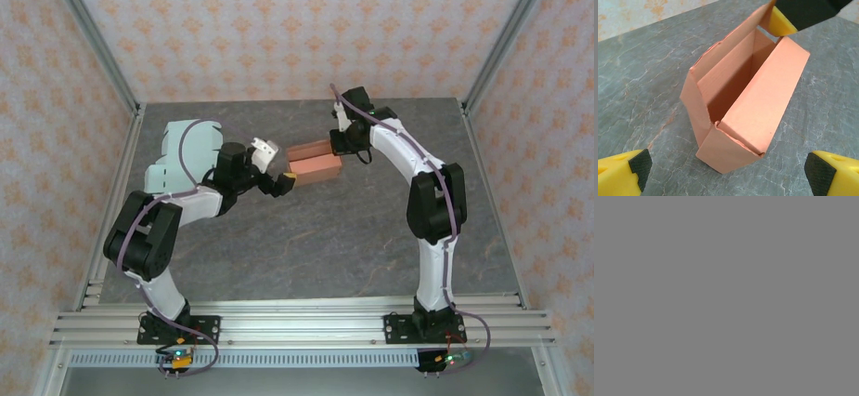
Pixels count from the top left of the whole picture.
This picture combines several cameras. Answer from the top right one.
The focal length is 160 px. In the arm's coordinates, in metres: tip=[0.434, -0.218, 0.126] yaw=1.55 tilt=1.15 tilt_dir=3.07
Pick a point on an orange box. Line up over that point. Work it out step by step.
Orange box: at (740, 102)
Going straight down, the gripper lands at: (718, 193)
Offset right in the picture ≈ 0.010 m
Offset up in the picture ≈ 0.045 m
Picture right, in the arm's axes = (cos(yaw), sin(yaw)) = (cos(1.55), sin(1.55)) = (0.021, 1.000)
Picture up, in the arm's axes = (-sin(yaw), cos(yaw)) = (-1.000, 0.021)
Move = offset right · picture right + offset up · picture up = 0.010 · (0.021, 1.000) + 0.045 · (-1.000, 0.021) = (-0.045, 0.011) m
New position = tip + move = (0.434, -0.218) + (-0.045, 0.011) = (0.389, -0.207) m
Length of the move = √((-0.045)² + 0.011²) = 0.046 m
Lined up to begin with (within 0.02 m)? 0.046 ≥ 0.02, so no
